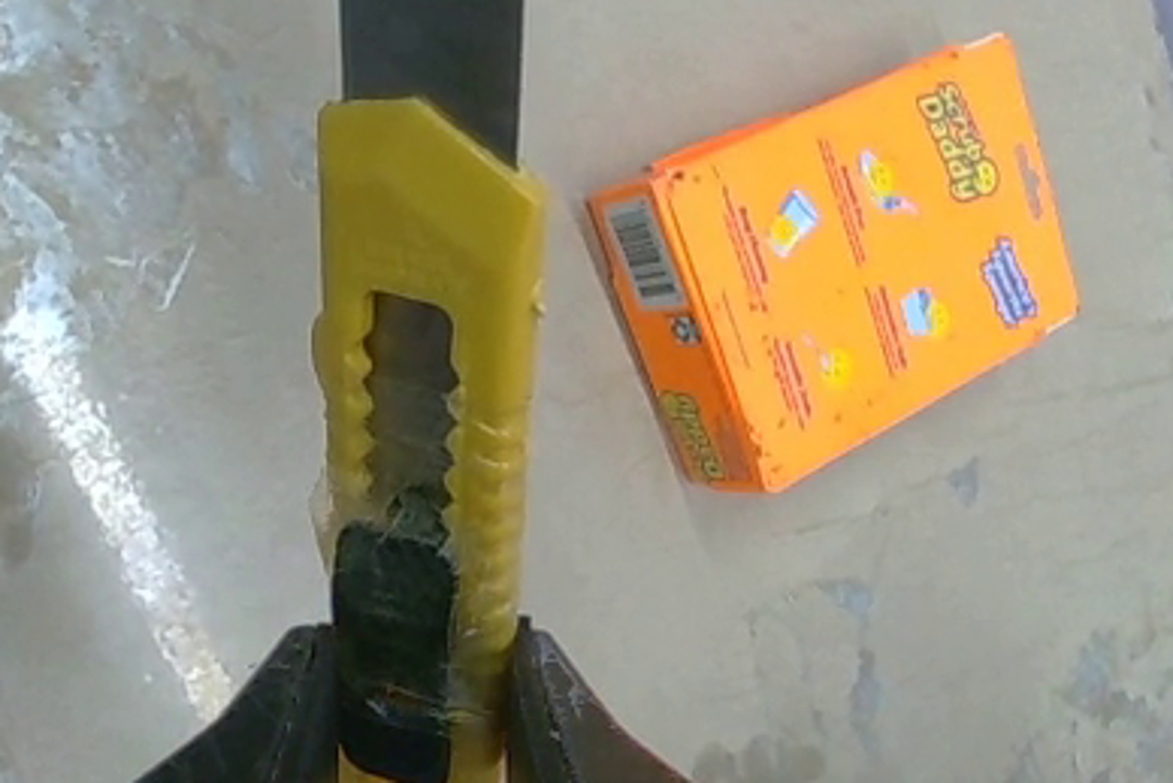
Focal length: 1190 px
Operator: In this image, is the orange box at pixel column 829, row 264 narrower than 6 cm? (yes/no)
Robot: No
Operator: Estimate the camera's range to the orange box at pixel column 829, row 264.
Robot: 369 mm
